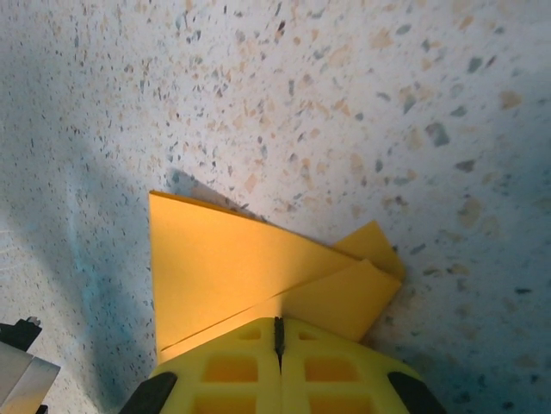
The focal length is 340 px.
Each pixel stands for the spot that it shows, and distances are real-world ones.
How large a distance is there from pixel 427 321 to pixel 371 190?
0.097ft

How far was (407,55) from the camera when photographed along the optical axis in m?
0.064

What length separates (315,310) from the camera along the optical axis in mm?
82

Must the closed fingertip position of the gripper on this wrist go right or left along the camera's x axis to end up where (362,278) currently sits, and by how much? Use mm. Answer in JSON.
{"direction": "right", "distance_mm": 17}

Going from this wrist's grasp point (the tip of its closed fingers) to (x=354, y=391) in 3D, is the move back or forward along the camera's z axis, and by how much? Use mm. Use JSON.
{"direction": "back", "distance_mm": 35}

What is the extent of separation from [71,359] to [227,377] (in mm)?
201

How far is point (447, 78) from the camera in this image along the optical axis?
0.060m

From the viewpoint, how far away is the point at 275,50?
8.2 cm

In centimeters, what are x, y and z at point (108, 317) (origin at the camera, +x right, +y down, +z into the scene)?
(-8.6, 5.5, 17.1)

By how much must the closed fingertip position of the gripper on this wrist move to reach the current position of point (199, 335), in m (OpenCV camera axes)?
(-0.028, 0.008, 0.021)

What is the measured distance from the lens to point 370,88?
0.069 metres

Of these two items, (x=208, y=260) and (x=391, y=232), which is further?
(x=208, y=260)

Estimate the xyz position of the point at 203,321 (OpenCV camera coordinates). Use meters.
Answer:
(-0.024, 0.036, 0.111)

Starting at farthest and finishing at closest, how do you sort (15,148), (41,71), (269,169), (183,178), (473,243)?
(15,148) > (41,71) > (183,178) > (269,169) > (473,243)

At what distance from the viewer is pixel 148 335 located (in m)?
0.147

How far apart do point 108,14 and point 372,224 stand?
0.411 feet

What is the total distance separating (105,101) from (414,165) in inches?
4.96

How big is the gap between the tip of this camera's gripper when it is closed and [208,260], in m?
0.031

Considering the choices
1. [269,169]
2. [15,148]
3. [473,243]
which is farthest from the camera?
[15,148]

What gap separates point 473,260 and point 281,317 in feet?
0.162

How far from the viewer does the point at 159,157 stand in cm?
12.0

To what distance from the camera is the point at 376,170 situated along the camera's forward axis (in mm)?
71

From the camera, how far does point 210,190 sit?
0.346 ft

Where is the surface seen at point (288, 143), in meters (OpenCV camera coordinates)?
(0.003, -0.017, 0.084)

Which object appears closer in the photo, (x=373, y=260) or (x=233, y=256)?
(x=373, y=260)

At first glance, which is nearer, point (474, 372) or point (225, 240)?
point (474, 372)

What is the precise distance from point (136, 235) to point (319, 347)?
9.6cm
